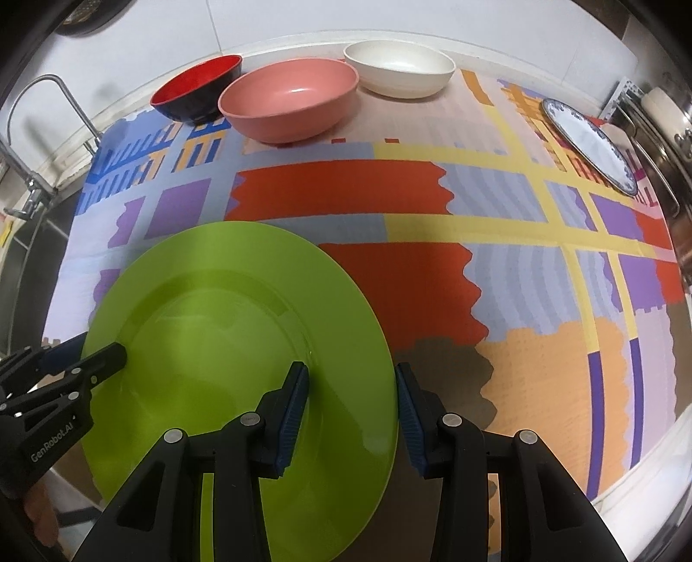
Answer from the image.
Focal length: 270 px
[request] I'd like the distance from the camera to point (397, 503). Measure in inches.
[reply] approx. 4.5 inches
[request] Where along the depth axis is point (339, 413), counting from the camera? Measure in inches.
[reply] approx. 4.1 inches
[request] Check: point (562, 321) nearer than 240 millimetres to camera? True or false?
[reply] true
